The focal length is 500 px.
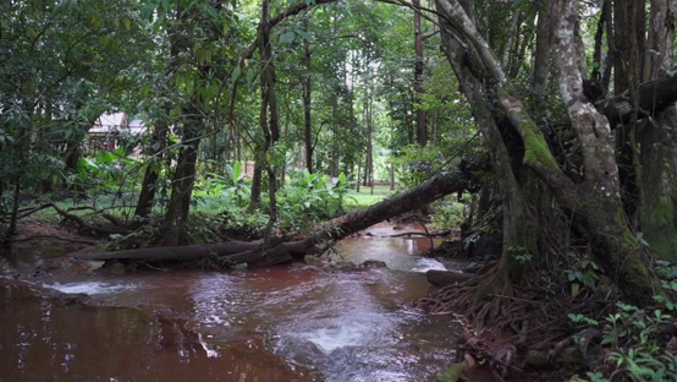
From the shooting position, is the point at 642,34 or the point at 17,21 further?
the point at 17,21

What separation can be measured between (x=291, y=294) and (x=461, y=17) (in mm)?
4988

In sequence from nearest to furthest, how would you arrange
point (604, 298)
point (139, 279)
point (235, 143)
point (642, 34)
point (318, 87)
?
point (604, 298)
point (642, 34)
point (235, 143)
point (139, 279)
point (318, 87)

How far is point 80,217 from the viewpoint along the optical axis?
39.4 feet

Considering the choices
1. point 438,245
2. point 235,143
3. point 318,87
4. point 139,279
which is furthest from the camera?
point 318,87

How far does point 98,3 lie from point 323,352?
15.5 feet

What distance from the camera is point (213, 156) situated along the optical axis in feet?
28.2

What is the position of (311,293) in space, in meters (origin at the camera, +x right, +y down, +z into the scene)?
(-0.46, 1.70, 8.41)

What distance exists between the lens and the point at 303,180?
646 inches

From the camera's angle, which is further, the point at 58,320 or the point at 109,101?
the point at 109,101

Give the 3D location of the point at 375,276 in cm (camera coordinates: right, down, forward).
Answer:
(73, 166, 981)

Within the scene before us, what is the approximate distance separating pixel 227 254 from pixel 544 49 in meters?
7.07

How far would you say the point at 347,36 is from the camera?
1896 cm

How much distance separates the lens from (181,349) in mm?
5713

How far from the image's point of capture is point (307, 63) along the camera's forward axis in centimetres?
1759

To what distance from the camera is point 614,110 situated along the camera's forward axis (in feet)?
19.5

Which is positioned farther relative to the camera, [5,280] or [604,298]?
[5,280]

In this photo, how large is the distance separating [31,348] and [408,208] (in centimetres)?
705

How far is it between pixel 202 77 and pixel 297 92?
33.3 feet

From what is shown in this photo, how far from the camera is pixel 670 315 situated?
4.06 metres

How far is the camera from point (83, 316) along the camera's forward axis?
6838 mm

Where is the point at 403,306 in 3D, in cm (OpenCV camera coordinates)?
(99, 174, 755)

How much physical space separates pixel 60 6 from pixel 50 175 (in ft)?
17.9
